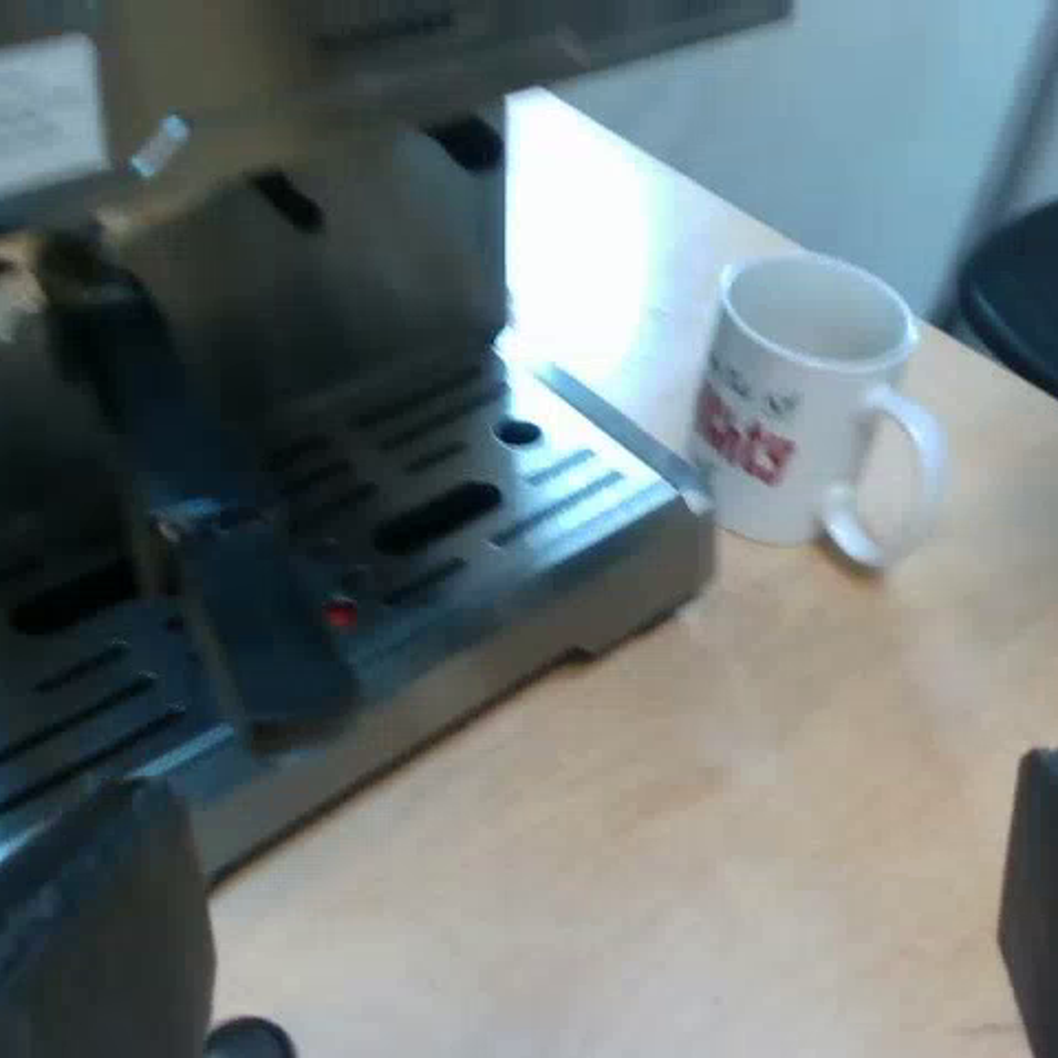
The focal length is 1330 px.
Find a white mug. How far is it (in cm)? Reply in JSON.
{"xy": [816, 336], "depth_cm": 58.5}
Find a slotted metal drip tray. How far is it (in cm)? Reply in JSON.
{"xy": [459, 501], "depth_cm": 47.8}
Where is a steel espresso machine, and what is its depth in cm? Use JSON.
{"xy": [219, 516], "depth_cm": 24.9}
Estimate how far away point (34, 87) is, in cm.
23.6
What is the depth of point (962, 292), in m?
1.14
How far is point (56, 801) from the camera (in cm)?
36.3
